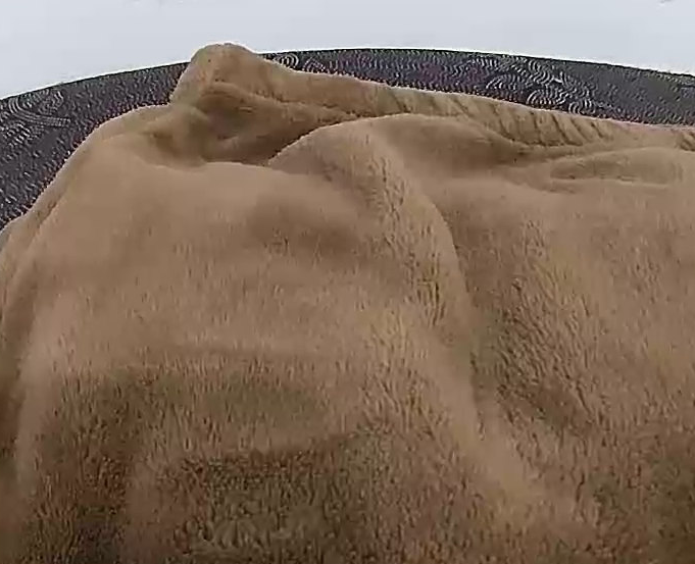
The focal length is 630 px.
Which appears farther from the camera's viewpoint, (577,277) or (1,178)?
(1,178)

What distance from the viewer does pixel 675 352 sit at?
4.95 inches

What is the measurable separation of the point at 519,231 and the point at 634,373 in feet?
0.183

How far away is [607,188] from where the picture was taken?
18.3 centimetres

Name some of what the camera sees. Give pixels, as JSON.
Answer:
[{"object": "fluffy brown towel", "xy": [455, 370]}]

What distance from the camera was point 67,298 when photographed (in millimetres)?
151

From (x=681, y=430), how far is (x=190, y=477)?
0.105 metres

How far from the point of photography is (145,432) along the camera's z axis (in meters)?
0.119

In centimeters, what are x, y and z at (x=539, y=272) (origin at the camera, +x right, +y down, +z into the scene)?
(4.7, -0.3, 14.9)

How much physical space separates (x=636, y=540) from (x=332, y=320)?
8.3 centimetres

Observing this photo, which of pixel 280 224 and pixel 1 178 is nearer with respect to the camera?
pixel 280 224

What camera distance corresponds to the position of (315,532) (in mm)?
121

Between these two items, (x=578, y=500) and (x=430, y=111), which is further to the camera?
(x=430, y=111)

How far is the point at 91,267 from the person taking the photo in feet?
0.518

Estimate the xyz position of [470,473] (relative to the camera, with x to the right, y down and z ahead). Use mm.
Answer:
(26, 40, 125)

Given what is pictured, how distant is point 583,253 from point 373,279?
56 mm

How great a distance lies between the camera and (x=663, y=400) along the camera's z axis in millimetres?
118

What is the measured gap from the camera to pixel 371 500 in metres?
0.123
